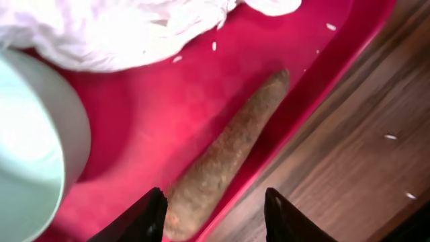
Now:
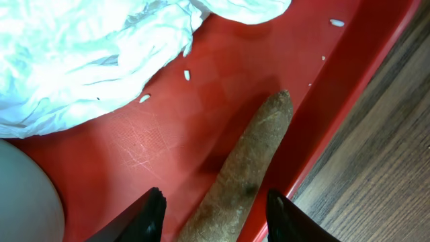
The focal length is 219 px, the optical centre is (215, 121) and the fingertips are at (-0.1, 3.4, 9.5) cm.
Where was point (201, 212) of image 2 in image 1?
[208, 152]
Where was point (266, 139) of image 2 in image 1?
[267, 101]
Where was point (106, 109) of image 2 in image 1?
[148, 60]
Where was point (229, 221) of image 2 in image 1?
[229, 160]
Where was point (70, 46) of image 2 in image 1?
[136, 4]
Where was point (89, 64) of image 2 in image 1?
[145, 21]
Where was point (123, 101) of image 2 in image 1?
[163, 56]
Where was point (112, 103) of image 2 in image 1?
[154, 56]
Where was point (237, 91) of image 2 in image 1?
[249, 65]
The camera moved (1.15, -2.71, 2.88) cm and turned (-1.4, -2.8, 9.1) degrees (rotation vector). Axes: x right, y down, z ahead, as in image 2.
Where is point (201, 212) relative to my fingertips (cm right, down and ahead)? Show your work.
Match in image 1: (208, 152)
Lens distortion: small
Without the rotation = (208, 152) rotated by (1.4, 2.8, -9.1) degrees = (223, 146)
Parallax in y = 146 - 212 = -66 px
Pixels from centre = 146 - 121 = 25 px
Depth = (focal length * move down - pixels from centre * move ahead) / parallax = (219 * (-2.71) - 25 * 2.88) / (-66) = (-593.49 - 72) / (-66) = -665.49 / (-66) = 10.1 cm
Right of the camera = (x - centre x) * depth / focal length = (201 - 215) * 10.1 / 219 = -0.6 cm
Down from the camera = (y - centre y) * depth / focal length = (212 - 121) * 10.1 / 219 = 4.2 cm
Offset = (right, down, depth) - fingertips = (-0.6, 4.2, 10.1) - (-0.1, 3.4, 9.5) = (-0.5, 0.8, 0.6) cm
Between the fingers? maybe
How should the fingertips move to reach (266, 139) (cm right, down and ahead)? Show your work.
Match in image 1: (267, 101)
Lens distortion: small
Without the rotation = (267, 101) rotated by (1.4, 2.8, -9.1) degrees = (274, 86)
Parallax in y = 86 - 139 = -53 px
Pixels from centre = 86 - 121 = -35 px
Depth = (focal length * move down - pixels from centre * move ahead) / parallax = (219 * (-2.71) - (-35) * 2.88) / (-53) = (-593.49 - (-100.8)) / (-53) = -492.69 / (-53) = 9.3 cm
Right of the camera = (x - centre x) * depth / focal length = (266 - 215) * 9.3 / 219 = 2.2 cm
Down from the camera = (y - centre y) * depth / focal length = (139 - 121) * 9.3 / 219 = 0.8 cm
Offset = (right, down, depth) - fingertips = (2.2, 0.8, 9.3) - (-0.1, 3.4, 9.5) = (2.3, -2.6, -0.2) cm
Between the fingers? no
